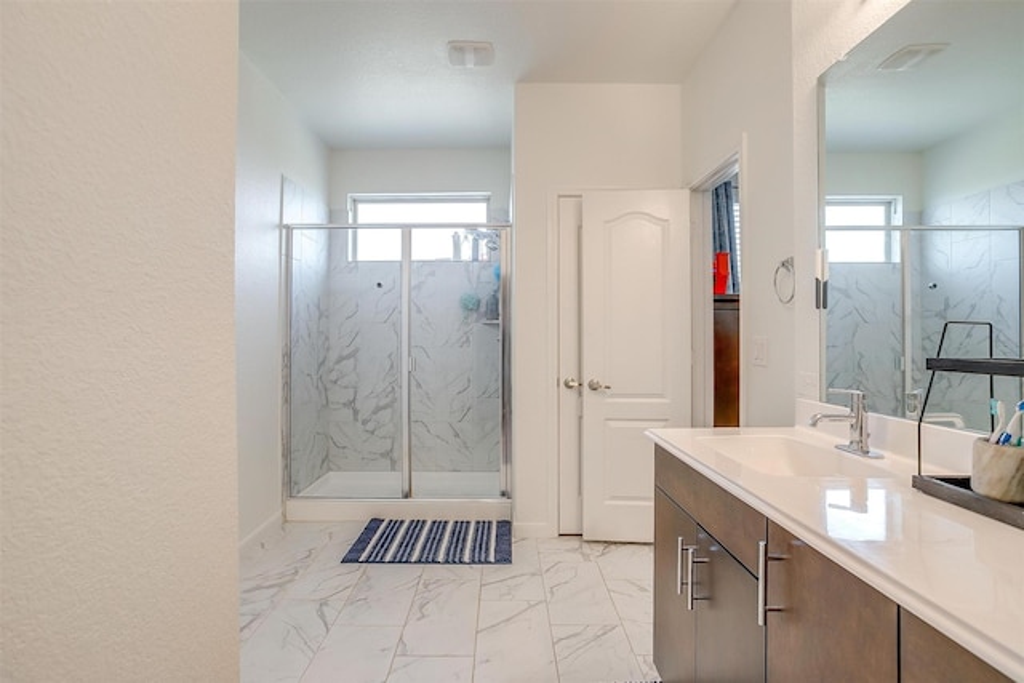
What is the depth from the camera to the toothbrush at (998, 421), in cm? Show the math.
Edge pixels: (998, 400), (997, 444)
True size across the view ≈ 8.7 cm
Apparent size = √((998 − 997)² + (444 − 400)²) = 44 px
Focal length ≈ 510 px
Distance = focal length × true size / apparent size = 510 × 8.7 / 44 = 100.8 cm
